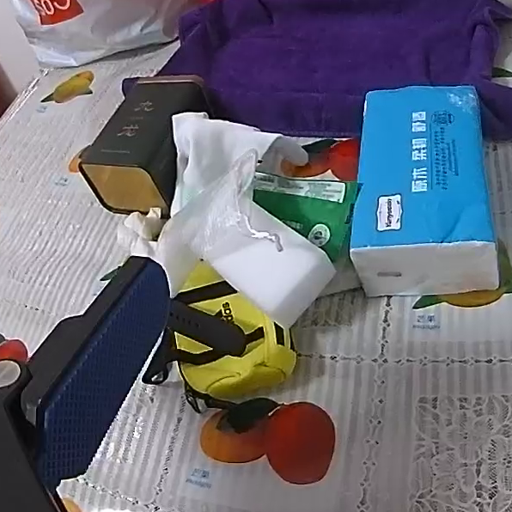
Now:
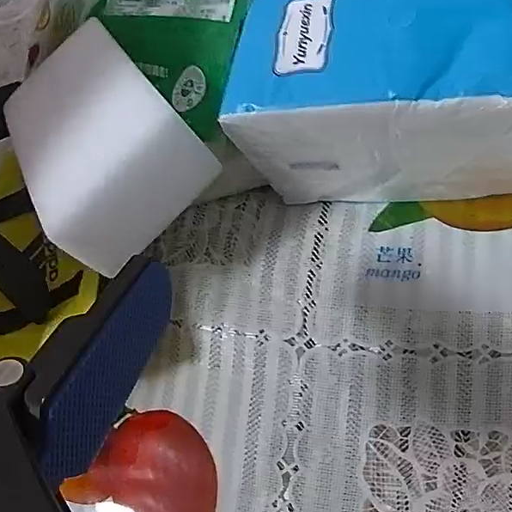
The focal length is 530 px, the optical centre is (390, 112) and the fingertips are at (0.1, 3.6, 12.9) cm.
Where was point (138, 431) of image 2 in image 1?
[287, 414]
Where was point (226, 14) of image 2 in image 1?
[339, 198]
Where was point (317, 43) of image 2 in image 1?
[395, 217]
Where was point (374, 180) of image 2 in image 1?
[416, 282]
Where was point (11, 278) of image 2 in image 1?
[206, 332]
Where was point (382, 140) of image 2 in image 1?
[425, 261]
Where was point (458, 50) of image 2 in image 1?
[458, 220]
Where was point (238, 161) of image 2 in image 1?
[348, 273]
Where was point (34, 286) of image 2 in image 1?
[231, 335]
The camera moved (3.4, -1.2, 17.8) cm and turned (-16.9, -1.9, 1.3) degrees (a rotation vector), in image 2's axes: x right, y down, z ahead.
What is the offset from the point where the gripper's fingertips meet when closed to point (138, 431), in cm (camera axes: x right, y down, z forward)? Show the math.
Same point in image 1: (287, 414)
Lens distortion: significant, but it mostly cancels in the depth
Without the rotation = (287, 414) rotated by (16.9, 1.9, -1.3) degrees = (320, 233)
Disparity in y = 233 - 431 = -198 px
Pixels from centre = 233 - 112 = 121 px
Depth = (focal length · move down - pixels from centre · move ahead) / disparity = (530 · (-1.2) - 121 · 17.8) / (-198) = (-636 - 2153.8) / (-198) = -2789.8 / (-198) = 14.1 cm
Right of the camera ≈ -8.5 cm
Down from the camera ≈ 10.8 cm
From the fingertips = (right, down, depth) - fingertips = (-8.5, 10.8, 14.1) - (0.1, 3.6, 12.9) = (-8.6, 7.2, 1.2) cm
Between the fingers? no
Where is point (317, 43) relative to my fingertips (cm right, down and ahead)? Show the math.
Same point in image 1: (395, 217)
Lens distortion: small
Without the rotation = (395, 217) rotated by (16.9, 1.9, -1.3) degrees = (413, 59)
Disparity in x = 413 - 317 = 96 px
Pixels from centre = 413 - 390 = 23 px
Depth = (focal length · move right - pixels from centre · move ahead) / disparity = (530 · 3.4 - 23 · 17.8) / 96 = (1802 - 409.4) / 96 = 1392.6 / 96 = 14.5 cm
Right of the camera = (x - centre x) · depth / focal length = (317 - 390) · 14.5 / 530 = -2.0 cm
Down from the camera = (y - centre y) · depth / focal length = (43 - 112) · 14.5 / 530 = -1.9 cm
From the fingertips = (right, down, depth) - fingertips = (-2.0, -1.9, 14.5) - (0.1, 3.6, 12.9) = (-2.1, -5.5, 1.6) cm
Between the fingers? no
